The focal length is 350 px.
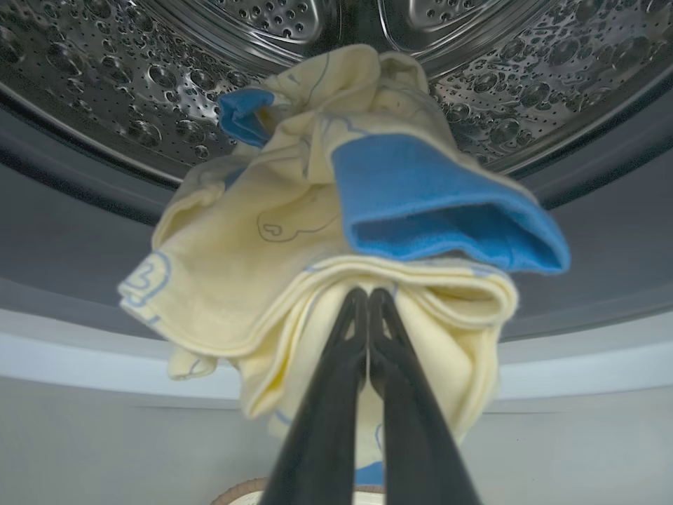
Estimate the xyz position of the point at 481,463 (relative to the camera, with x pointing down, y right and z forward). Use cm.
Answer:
(27.0, 18.5, 41.8)

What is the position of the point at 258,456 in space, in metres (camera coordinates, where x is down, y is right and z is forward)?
(0.255, -0.096, 0.437)

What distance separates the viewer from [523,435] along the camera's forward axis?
425 mm

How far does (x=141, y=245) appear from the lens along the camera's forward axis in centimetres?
19.1

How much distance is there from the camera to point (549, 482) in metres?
0.40

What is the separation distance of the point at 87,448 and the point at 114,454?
0.04m

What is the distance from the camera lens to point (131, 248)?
0.19 meters

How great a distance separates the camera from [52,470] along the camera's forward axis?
0.46m

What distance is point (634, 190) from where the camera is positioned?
0.11 metres

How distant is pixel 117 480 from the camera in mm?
447

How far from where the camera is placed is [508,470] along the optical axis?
41.0 centimetres

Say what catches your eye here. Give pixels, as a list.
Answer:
- dimpled steel drum (132,92)
- clothes (315,232)
